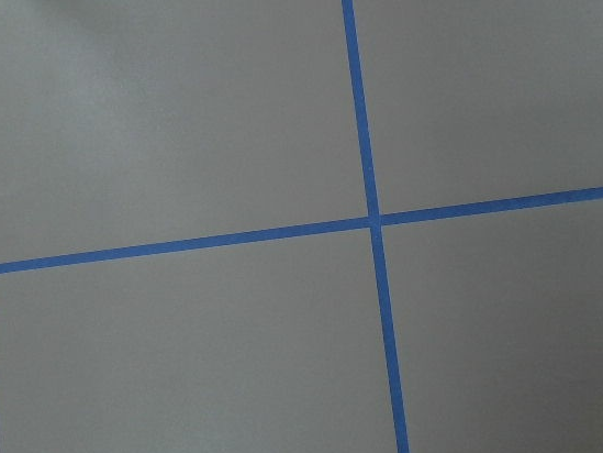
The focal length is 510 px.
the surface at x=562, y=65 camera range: 43 centimeters.
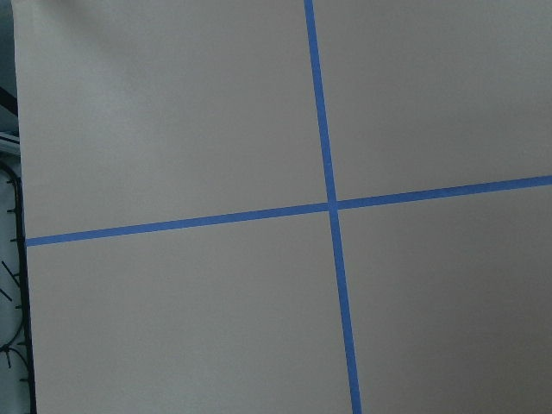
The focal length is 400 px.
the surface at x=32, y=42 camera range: 53 centimeters.
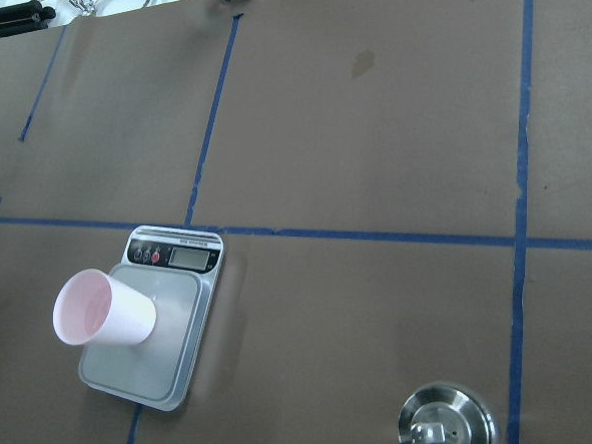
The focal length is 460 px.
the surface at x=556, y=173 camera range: 45 centimeters.
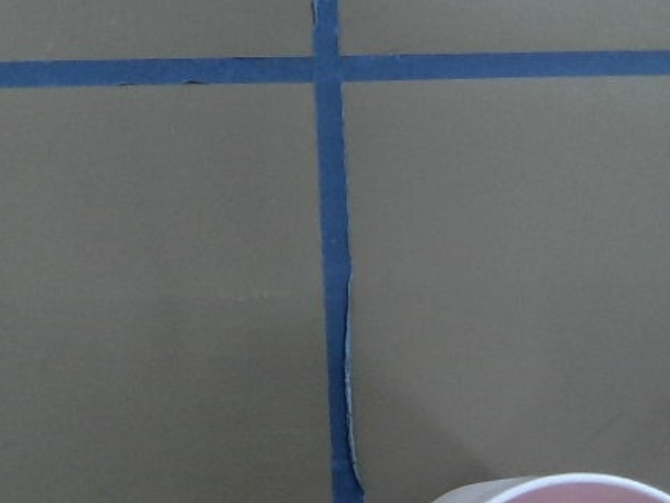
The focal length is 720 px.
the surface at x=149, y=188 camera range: 25 centimeters.
